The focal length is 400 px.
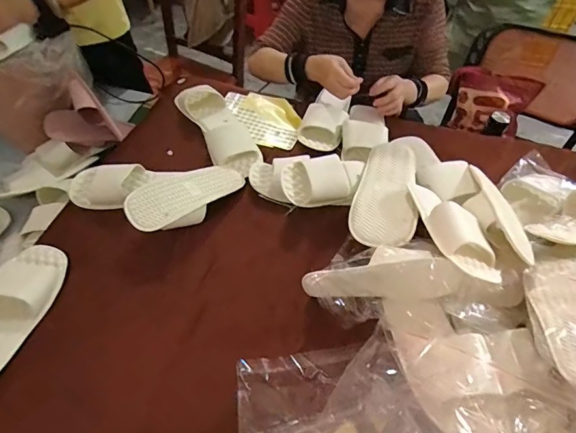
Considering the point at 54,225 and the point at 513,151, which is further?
the point at 513,151

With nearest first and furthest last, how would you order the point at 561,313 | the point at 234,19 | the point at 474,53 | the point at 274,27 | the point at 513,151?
the point at 561,313
the point at 513,151
the point at 274,27
the point at 474,53
the point at 234,19

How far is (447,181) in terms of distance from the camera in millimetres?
751

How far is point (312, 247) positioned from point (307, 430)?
29.6 centimetres

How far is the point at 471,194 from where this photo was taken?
2.332ft

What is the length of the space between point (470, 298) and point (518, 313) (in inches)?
3.96

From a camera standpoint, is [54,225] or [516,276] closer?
[516,276]

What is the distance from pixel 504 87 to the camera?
124.8 cm

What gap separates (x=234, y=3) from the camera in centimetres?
152.8

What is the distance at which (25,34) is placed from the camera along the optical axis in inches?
36.06

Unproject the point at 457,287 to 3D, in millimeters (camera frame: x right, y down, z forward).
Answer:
(246, 104, 580)

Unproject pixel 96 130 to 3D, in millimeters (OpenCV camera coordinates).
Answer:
(-469, -210, 980)

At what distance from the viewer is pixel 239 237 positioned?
72.3 cm

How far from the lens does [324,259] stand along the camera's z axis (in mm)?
703

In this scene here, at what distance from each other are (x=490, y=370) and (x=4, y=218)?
0.94 metres

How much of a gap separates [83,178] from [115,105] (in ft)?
1.30

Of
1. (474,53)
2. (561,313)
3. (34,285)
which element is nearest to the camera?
(561,313)

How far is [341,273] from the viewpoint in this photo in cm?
58.6

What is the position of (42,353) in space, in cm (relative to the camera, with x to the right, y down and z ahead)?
(-34.7, 19.4, 56.5)

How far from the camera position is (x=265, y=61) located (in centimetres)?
107.8

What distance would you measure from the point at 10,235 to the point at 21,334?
0.30 m

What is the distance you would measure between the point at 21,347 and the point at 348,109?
0.80 meters

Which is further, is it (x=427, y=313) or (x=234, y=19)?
(x=234, y=19)
